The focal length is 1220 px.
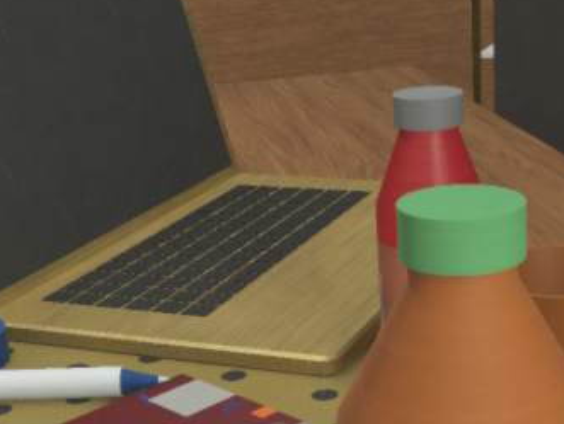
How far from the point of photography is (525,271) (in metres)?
0.54

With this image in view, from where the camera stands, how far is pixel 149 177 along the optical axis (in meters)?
0.89

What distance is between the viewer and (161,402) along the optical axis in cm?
58.5

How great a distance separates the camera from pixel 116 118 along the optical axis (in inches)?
34.02

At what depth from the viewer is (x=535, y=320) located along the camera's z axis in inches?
11.04

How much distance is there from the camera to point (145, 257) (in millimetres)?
796
